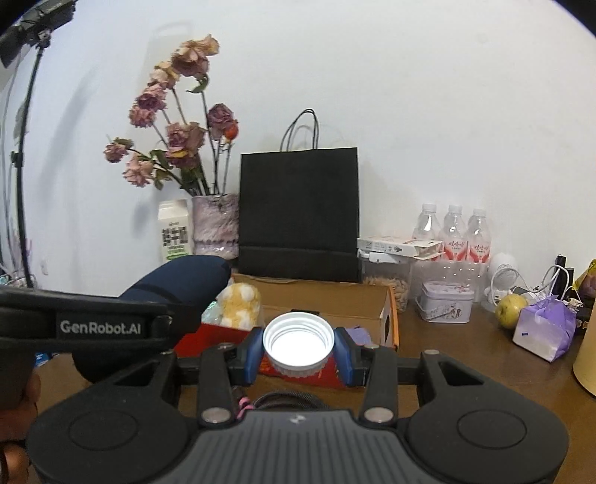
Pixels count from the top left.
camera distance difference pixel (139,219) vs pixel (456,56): 337 mm
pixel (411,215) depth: 579 mm
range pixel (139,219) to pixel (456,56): 1023 mm
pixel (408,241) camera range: 496 mm
